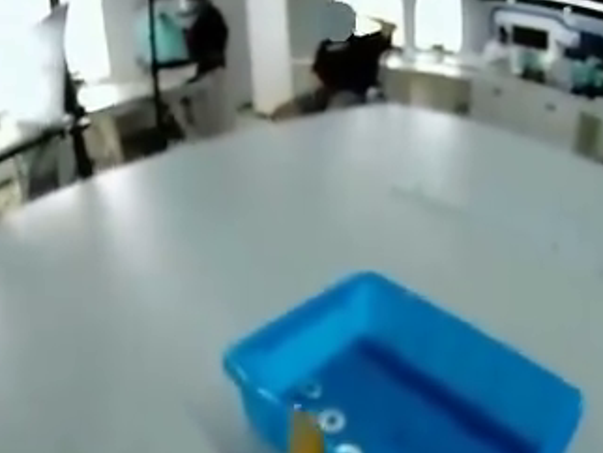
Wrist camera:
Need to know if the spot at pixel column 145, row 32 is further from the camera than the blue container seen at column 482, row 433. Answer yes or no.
Yes.
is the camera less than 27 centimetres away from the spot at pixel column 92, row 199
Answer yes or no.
No.
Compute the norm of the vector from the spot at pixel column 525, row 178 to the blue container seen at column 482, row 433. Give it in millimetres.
Roughly 530 millimetres.
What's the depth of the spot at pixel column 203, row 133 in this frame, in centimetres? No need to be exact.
Roughly 244 centimetres.
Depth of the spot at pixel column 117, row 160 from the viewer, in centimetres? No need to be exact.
Roughly 257 centimetres.
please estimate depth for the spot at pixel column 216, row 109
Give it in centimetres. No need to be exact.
Roughly 248 centimetres.
